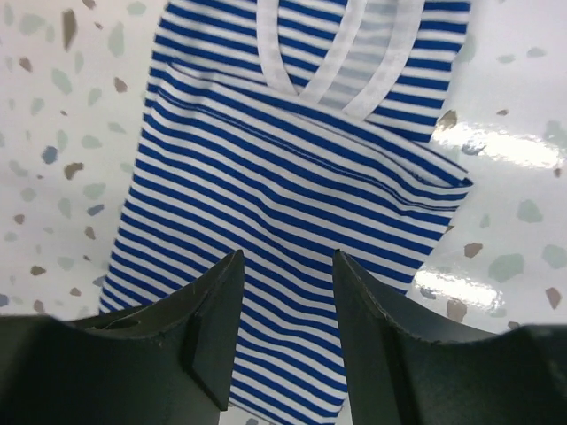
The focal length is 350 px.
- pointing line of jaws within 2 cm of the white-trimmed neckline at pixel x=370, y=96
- No
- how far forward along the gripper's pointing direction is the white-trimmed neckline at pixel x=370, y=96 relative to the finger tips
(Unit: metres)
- 0.103 m
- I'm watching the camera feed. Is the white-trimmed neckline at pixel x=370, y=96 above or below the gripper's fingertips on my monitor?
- Above
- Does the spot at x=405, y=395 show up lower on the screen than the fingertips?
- Yes
